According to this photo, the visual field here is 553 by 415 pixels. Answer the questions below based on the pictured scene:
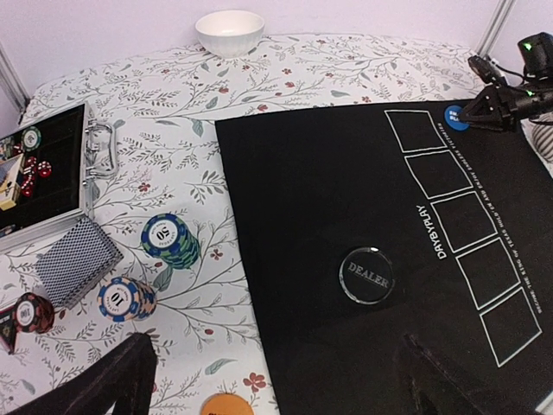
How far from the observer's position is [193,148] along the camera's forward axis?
1.208 feet

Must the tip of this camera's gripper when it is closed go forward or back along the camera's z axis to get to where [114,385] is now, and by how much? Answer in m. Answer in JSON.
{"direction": "back", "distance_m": 0.028}

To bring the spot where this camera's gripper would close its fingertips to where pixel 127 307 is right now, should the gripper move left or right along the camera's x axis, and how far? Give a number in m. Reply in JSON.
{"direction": "left", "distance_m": 0.124}

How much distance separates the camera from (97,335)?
0.789 feet

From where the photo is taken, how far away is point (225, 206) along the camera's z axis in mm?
327

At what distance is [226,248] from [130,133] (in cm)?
22.7

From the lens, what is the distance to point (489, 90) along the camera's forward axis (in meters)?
0.367

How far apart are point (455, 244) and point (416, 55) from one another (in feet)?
1.509

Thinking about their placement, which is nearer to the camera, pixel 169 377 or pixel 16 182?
pixel 169 377

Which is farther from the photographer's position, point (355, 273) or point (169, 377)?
point (355, 273)

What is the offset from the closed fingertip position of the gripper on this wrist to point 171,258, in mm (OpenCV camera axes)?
(-91, -4, 153)

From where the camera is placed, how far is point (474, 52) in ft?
2.052

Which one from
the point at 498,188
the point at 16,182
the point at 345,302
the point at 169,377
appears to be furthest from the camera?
the point at 498,188

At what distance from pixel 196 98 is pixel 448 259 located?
41.5cm

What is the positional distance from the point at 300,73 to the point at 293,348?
41.7 cm

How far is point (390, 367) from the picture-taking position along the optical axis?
241 millimetres

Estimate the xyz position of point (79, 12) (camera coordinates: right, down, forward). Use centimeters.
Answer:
(-34.6, -34.0, 36.9)

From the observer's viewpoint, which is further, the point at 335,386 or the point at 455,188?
the point at 455,188

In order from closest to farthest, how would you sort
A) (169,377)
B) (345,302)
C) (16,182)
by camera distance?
1. (169,377)
2. (345,302)
3. (16,182)

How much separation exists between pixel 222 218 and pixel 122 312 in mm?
148

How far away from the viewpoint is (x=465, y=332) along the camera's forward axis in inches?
10.19

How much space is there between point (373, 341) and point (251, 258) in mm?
149

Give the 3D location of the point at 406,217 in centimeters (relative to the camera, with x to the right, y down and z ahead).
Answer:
(15.9, 1.7, 33.0)

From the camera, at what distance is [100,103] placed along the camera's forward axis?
16.24 inches

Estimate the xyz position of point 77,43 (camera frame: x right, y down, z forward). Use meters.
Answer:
(-0.373, -0.303, 0.416)

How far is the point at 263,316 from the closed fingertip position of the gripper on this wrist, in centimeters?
18.0

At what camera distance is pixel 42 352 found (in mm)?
220
